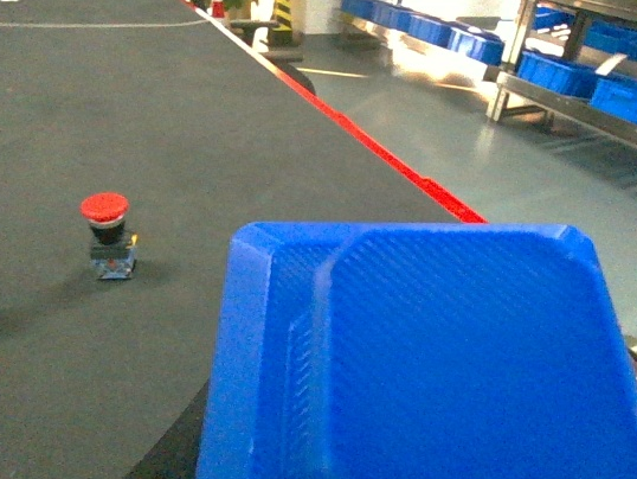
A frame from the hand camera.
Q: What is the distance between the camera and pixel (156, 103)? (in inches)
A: About 34.2 in from the camera.
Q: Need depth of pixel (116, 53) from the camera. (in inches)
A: 42.6 in.
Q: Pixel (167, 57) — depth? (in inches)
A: Maybe 43.3 in.
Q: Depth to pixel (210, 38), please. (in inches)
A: About 49.6 in from the camera.
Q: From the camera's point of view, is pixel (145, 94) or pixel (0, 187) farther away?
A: I'd go with pixel (145, 94).
